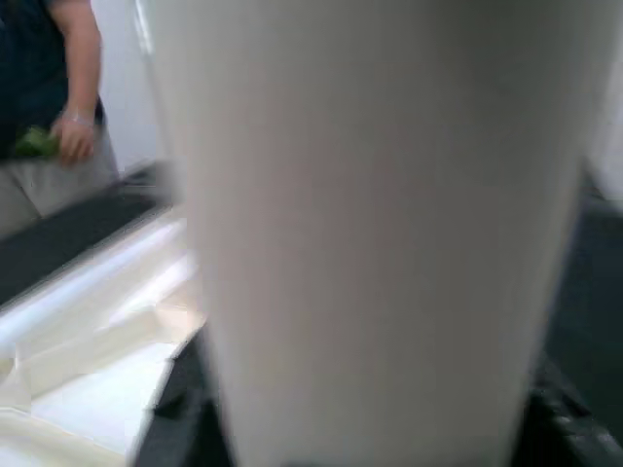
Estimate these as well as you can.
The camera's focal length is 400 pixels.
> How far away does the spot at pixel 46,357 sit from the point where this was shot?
I'd say 30.6 centimeters.
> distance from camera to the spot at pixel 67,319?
About 34.0 centimeters from the camera.
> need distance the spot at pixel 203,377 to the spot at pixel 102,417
Roughly 25.4 centimeters.
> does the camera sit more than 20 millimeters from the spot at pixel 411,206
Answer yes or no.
Yes.
